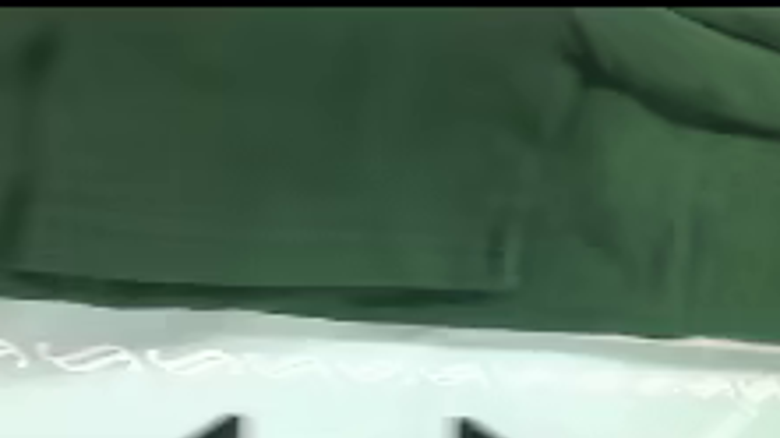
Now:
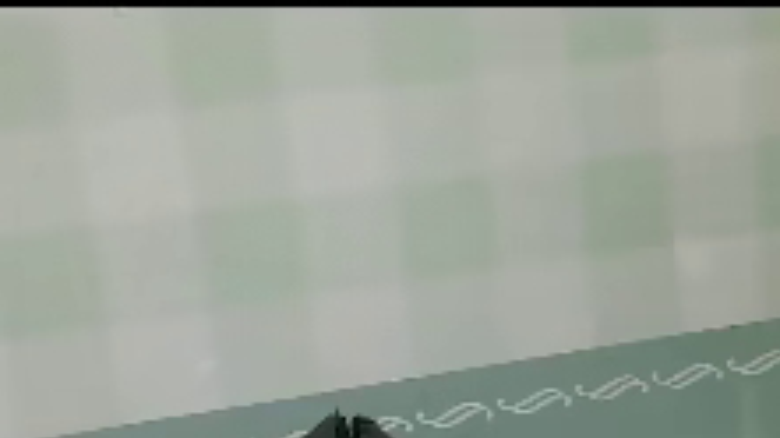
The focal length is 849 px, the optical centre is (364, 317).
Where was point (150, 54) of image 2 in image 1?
out of view
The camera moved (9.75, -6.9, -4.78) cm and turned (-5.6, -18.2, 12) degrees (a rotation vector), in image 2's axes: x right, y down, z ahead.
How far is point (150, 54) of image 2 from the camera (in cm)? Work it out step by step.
In image 1: out of view, so can't triangulate
Estimated depth: about 32.0 cm
